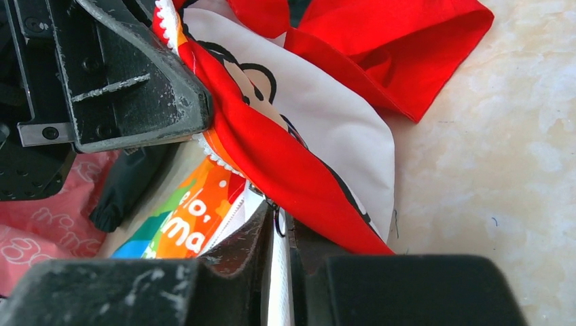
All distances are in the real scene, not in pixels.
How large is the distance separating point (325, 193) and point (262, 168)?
22mm

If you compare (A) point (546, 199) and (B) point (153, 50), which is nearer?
(B) point (153, 50)

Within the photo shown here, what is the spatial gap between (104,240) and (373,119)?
530 mm

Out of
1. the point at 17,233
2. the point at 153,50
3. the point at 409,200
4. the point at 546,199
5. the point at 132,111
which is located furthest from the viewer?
the point at 17,233

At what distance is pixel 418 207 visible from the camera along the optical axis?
9.14 inches

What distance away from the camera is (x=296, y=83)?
0.546ft

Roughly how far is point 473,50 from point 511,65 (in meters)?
0.041

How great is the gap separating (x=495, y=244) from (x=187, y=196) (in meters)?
0.307

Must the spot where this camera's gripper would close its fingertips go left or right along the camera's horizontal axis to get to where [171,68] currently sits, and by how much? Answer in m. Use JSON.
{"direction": "left", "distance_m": 0.035}

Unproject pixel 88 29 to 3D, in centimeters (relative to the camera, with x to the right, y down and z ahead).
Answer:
(-9.1, -6.2, 13.2)

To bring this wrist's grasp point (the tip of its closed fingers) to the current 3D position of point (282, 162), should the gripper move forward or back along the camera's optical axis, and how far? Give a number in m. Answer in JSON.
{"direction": "back", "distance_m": 0.055}

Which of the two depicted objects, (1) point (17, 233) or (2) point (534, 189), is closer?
(2) point (534, 189)

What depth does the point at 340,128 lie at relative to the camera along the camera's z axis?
7.15 inches

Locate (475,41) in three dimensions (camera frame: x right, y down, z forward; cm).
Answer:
(17.6, -11.6, 27.3)

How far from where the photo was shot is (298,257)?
0.254 ft

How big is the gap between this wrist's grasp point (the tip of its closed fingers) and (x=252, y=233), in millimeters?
53

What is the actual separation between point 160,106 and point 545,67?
0.282 meters

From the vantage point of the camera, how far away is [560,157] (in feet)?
0.635

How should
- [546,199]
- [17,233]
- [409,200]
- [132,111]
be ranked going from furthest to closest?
[17,233]
[409,200]
[546,199]
[132,111]

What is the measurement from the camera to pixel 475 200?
21.0cm

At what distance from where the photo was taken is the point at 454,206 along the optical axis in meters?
0.216

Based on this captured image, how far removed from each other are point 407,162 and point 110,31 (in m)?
0.231

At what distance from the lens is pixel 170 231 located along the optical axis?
328 mm

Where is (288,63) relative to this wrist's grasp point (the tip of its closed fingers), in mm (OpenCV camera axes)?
(4, -77, 15)

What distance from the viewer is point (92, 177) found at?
0.535 metres

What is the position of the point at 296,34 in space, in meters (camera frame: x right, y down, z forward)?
(0.005, -0.086, 0.194)
